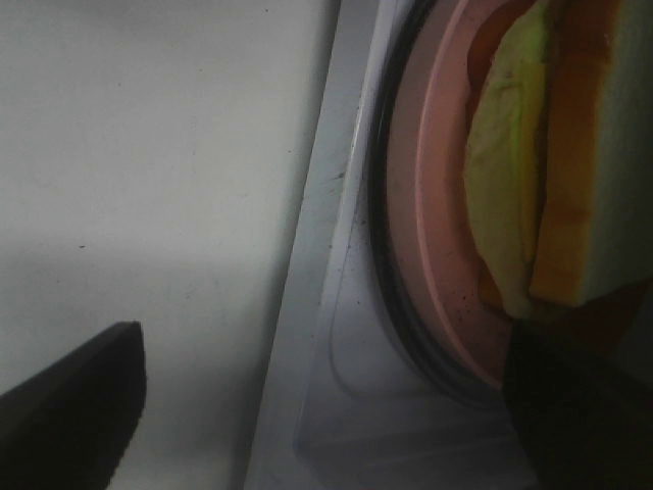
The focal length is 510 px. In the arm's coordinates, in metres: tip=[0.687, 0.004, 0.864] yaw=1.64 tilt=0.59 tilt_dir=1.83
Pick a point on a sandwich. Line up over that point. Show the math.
Sandwich: at (571, 153)
Going straight down, the gripper lands at: (167, 239)
Error right in the picture ≈ 0.125 m
Error up in the picture ≈ 0.038 m
Picture right, in the arm's axes = (cos(yaw), sin(yaw)) = (cos(1.64), sin(1.64)) = (-0.069, 0.998)
Picture up, in the arm's axes = (-sin(yaw), cos(yaw)) = (-0.998, -0.069)
Move = error right * picture right + error up * picture up = 0.125 * (-0.069, 0.998) + 0.038 * (-0.998, -0.069) = (-0.047, 0.122) m
Goal = tip + move = (0.687, 0.004) + (-0.047, 0.122) = (0.640, 0.126) m
Distance to move = sqrt((-0.047)^2 + 0.122^2) = 0.131 m
Lined up before moving (within 0.02 m)? 0.131 >= 0.02, so no
